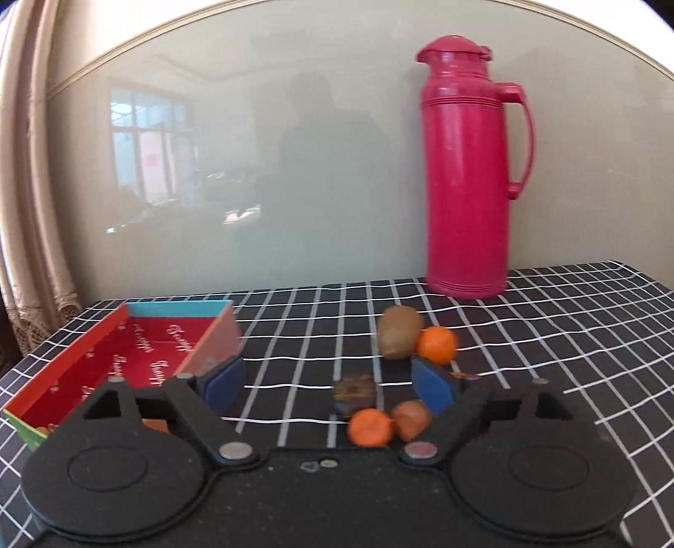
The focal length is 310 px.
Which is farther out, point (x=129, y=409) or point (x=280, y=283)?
point (x=280, y=283)
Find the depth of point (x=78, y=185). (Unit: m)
0.509
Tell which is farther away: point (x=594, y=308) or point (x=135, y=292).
point (x=135, y=292)
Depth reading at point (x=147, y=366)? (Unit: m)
0.314
